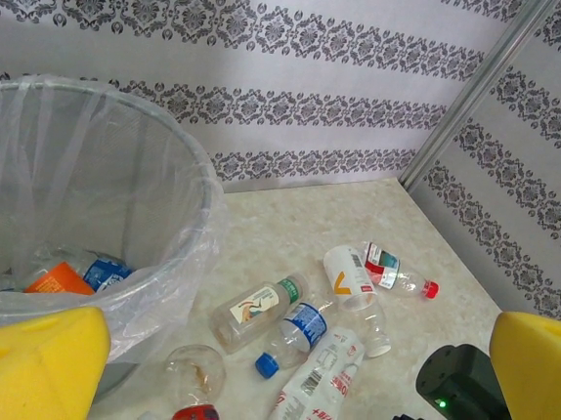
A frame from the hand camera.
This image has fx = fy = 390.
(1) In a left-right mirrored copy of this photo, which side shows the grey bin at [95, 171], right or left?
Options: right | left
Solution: right
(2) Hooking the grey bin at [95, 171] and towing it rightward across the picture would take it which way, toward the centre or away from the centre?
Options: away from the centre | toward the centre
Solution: toward the centre
